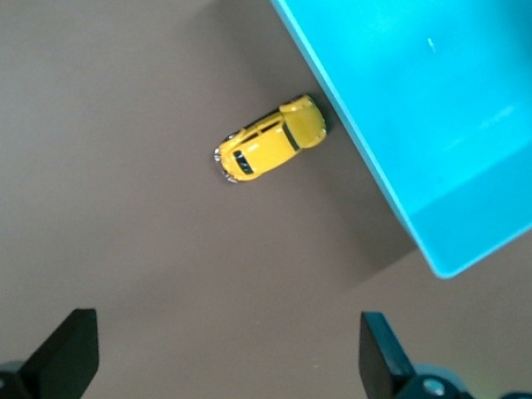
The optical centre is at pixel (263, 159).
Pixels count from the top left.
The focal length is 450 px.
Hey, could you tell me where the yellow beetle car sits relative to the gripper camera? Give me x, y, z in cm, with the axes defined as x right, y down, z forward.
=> (-0.1, -1.2, 40.6)
